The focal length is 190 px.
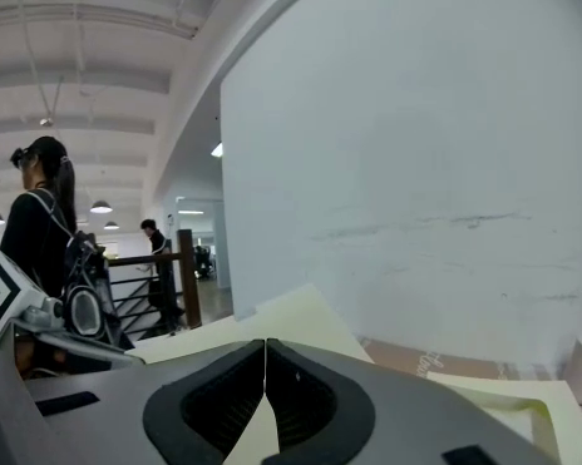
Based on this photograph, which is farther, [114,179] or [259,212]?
[114,179]

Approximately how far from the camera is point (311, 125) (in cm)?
57.7

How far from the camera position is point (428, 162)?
0.36 m

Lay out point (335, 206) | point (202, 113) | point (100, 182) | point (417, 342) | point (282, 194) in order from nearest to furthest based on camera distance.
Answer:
point (417, 342) < point (335, 206) < point (282, 194) < point (202, 113) < point (100, 182)

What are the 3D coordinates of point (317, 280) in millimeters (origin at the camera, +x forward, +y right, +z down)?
(573, 85, 145)

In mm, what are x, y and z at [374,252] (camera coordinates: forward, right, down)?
(455, 206, 47)

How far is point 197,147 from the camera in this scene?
1.82m

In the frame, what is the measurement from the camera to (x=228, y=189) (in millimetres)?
959

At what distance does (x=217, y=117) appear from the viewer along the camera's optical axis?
141.5 centimetres

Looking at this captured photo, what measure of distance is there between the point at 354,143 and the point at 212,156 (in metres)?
4.05

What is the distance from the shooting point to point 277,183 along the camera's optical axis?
69.6 centimetres

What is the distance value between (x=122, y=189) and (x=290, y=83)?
523.8cm

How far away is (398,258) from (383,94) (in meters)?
0.41

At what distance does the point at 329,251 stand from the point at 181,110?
2046 millimetres

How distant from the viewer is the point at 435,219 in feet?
1.18

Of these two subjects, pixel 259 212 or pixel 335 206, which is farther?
pixel 259 212

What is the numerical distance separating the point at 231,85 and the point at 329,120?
32.22 inches

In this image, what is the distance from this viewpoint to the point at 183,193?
12.430ft

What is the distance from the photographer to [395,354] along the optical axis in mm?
358

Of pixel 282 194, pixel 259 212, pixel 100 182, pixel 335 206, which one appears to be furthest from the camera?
pixel 100 182

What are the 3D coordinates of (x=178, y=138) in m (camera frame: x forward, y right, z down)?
(1.579, -1.070, -0.956)

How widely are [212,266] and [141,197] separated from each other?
8.651ft

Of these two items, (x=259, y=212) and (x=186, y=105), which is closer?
(x=259, y=212)
